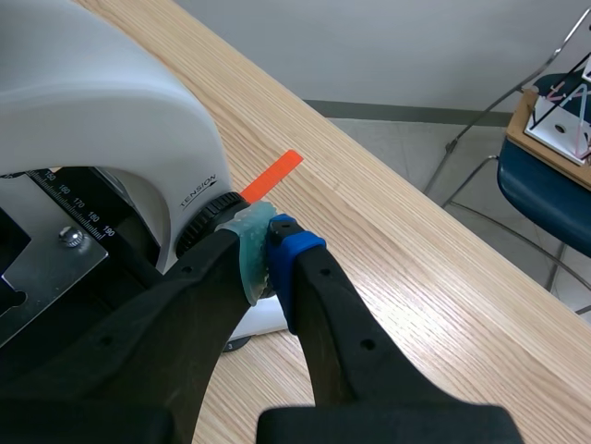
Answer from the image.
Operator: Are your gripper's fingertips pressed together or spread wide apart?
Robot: Pressed together
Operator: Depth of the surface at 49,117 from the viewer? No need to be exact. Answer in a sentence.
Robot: It's about 10 centimetres away.
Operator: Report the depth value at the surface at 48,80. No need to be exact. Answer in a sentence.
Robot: Its depth is about 9 centimetres.
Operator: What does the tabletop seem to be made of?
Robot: It seems to be made of light wood or a wood-look laminate.
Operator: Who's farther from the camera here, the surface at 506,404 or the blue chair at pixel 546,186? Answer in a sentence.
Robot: The blue chair at pixel 546,186 is further.
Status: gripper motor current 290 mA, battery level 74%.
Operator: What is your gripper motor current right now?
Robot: 290 mA
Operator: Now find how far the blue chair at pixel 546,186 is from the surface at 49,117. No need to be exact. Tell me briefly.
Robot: About 99 centimetres.
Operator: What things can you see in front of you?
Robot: I can see a white machine with a black knob, an orange strip, a wooden table, a blue chair with some items on it, and my gripper fingers.
